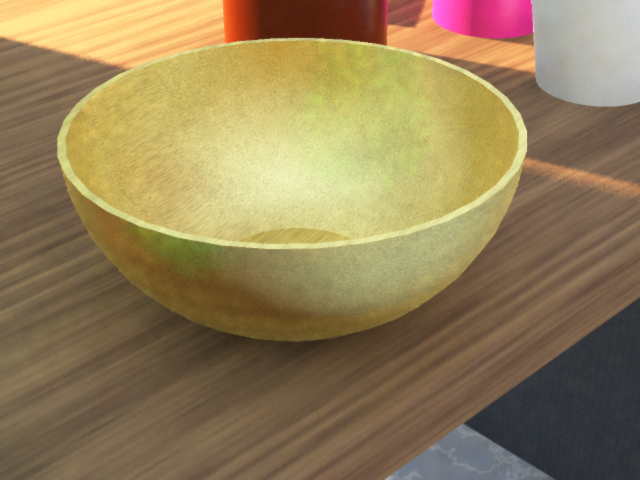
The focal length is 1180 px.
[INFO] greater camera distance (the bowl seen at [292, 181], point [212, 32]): Point [212, 32]
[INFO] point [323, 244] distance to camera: 0.371 metres
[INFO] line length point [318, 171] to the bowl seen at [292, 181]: 0.012 metres
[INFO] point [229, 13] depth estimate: 0.627 metres
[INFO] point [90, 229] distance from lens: 0.413 metres
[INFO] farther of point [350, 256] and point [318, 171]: Point [318, 171]
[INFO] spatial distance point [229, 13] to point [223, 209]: 0.160 metres
